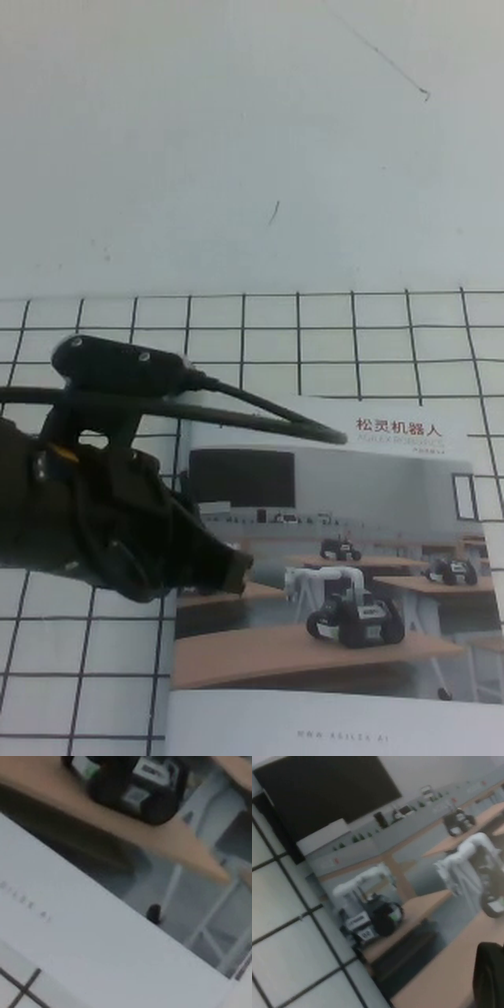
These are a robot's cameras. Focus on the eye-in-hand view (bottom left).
[request] Estimate the camera's range to the spot at (106, 1000). A rough figure will do. Spell it out.
[reply] thirty-six centimetres
[request] The spot at (173, 1007) is how far from the spot at (21, 944)? A rough figure will do. Spell it out.
[reply] eight centimetres
[request] What depth does the camera see the spot at (239, 899) at? A rough figure will do. Spell it out.
[reply] thirty-five centimetres
[request] Determine whether the spot at (93, 941) is positioned at a distance of less than 16 centimetres from the camera.
[reply] nope
[request] Tell me how far into the scene the spot at (248, 895) sits, measured from the camera. A rough figure will do. Spell it out.
[reply] thirty-five centimetres
[request] Straight-line distance, the spot at (93, 941) to the spot at (248, 895)? A rough figure will do. Spell it out.
[reply] seven centimetres
[request] For this image, determine the depth of the spot at (138, 795). A rough figure will do. Spell it out.
[reply] thirty-seven centimetres
[request] Need depth of the spot at (173, 1007) from the camera. A rough figure will do. Spell it out.
[reply] thirty-five centimetres
